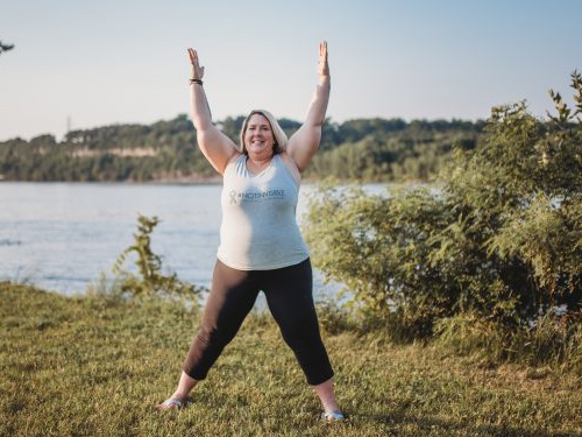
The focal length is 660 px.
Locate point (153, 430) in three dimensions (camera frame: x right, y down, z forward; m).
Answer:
(-0.91, 1.40, 4.31)

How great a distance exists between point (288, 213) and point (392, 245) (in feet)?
9.72

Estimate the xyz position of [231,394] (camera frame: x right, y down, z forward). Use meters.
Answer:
(-0.48, 1.40, 5.23)

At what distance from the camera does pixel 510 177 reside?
6837 mm

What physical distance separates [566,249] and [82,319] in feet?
18.0

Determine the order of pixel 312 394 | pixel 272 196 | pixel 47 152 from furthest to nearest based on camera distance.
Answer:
pixel 47 152 > pixel 312 394 > pixel 272 196

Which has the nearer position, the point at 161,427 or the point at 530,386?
the point at 161,427

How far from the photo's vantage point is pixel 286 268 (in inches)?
173

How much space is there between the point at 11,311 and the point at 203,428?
4768 millimetres

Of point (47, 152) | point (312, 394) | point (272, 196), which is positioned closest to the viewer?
point (272, 196)

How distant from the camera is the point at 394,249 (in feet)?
22.9

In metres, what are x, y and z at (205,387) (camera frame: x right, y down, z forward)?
(-0.71, 1.39, 5.39)

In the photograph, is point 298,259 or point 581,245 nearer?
point 298,259

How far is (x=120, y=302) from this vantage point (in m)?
9.19

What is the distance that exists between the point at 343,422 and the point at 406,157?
12.8 metres

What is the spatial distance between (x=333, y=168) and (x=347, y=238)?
2447cm

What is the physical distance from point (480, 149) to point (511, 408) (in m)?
3.03

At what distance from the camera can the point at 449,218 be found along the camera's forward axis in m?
7.11

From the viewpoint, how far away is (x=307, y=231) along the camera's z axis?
7.94m

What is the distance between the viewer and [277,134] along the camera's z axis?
4.59 metres

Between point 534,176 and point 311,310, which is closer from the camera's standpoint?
point 311,310

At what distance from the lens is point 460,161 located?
23.9ft

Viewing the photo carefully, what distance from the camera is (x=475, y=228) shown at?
683 centimetres
